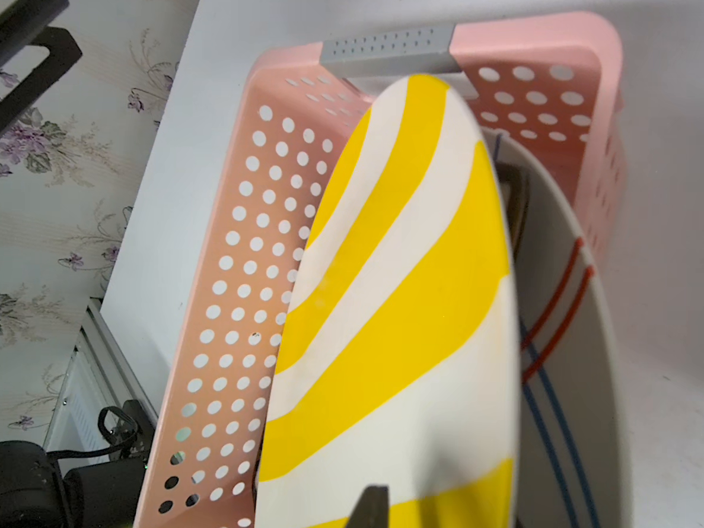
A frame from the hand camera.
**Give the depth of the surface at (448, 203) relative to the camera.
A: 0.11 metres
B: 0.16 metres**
A

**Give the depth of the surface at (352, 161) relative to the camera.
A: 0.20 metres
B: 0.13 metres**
A

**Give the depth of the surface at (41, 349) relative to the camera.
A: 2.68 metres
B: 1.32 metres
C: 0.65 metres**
C

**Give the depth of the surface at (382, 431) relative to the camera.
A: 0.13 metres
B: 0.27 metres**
A

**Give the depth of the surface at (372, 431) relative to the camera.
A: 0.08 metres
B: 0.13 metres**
B

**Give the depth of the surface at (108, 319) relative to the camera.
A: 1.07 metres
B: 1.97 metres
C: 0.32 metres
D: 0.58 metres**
D

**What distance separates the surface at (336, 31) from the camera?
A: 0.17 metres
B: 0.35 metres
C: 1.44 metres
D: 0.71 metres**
B

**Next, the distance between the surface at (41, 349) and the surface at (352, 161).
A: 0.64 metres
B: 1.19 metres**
A

